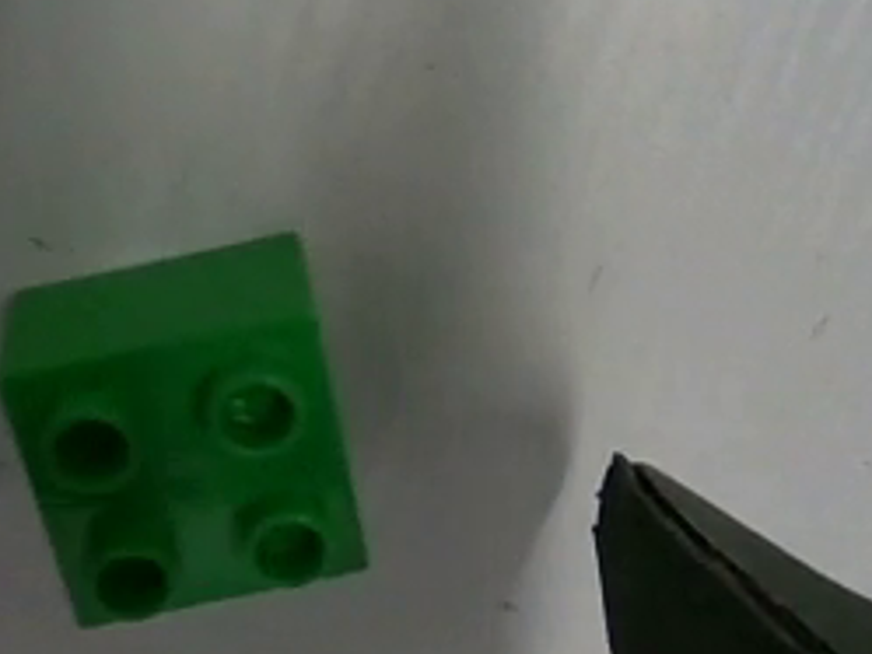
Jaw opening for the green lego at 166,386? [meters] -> 0.030 meters wide.
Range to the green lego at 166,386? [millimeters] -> Roughly 132 millimeters.
